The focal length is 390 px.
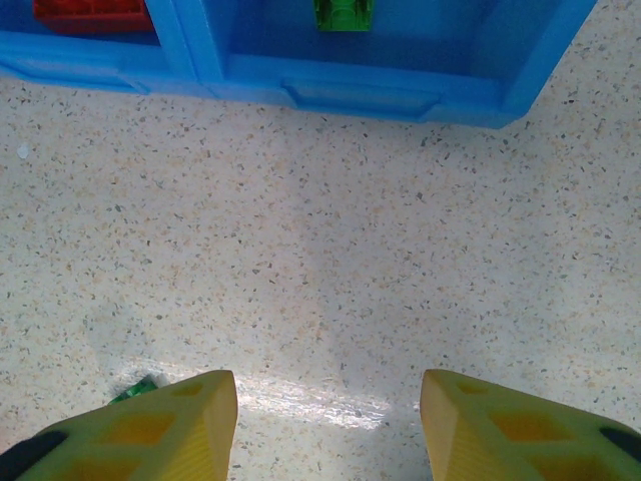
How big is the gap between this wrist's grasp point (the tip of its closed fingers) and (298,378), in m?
0.164

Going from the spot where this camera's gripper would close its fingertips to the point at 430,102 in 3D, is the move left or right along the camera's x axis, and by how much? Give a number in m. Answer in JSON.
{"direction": "right", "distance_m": 0.049}

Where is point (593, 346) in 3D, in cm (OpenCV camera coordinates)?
(16.4, 6.2, 23.5)

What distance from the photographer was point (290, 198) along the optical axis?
0.241m

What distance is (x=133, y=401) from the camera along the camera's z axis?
0.074 metres

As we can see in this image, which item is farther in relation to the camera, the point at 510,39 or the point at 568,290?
the point at 568,290

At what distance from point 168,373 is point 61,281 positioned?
0.093 m

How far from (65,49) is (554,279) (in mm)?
291

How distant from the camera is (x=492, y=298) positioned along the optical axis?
0.237 metres

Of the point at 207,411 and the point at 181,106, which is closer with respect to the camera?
the point at 207,411

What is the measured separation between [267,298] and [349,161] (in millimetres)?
98

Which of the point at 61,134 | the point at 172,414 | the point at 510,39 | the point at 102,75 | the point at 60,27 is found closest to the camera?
the point at 172,414

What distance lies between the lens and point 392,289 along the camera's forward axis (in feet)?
0.789

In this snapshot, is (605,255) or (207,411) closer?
(207,411)

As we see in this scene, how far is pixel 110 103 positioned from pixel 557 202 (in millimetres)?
280

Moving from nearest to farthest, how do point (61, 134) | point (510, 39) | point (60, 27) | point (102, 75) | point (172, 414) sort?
point (172, 414)
point (510, 39)
point (102, 75)
point (60, 27)
point (61, 134)

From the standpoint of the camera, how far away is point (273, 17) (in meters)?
0.230

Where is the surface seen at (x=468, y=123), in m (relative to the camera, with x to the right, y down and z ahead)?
(0.076, -0.063, 0.202)

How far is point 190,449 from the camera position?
6.5 centimetres

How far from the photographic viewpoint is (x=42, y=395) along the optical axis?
26.1cm

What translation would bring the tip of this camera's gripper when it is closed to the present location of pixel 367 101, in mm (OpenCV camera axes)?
(21, -105, 100)

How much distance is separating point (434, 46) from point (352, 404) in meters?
0.222

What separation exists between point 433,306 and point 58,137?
25.9 centimetres

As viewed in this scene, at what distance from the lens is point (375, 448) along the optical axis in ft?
0.815

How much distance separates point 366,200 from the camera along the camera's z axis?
238 mm

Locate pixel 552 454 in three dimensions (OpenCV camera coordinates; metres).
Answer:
(0.034, 0.031, 0.057)

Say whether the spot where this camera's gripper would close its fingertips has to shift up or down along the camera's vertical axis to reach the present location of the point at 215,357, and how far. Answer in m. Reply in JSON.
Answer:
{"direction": "down", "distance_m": 0.038}
